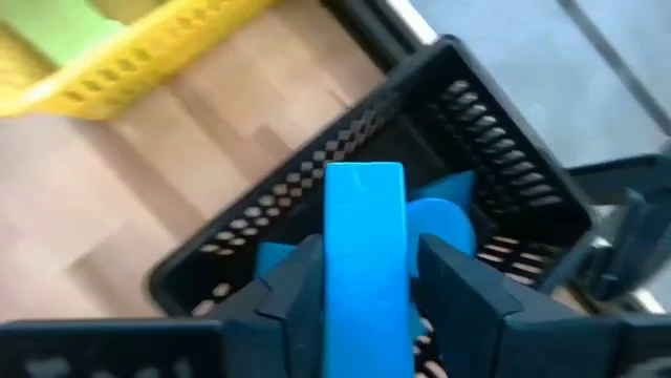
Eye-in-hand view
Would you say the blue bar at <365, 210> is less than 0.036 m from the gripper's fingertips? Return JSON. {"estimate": true}
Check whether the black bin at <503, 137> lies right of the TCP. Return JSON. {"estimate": true}
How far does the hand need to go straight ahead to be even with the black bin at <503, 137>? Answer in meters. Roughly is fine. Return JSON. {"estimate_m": 0.06}
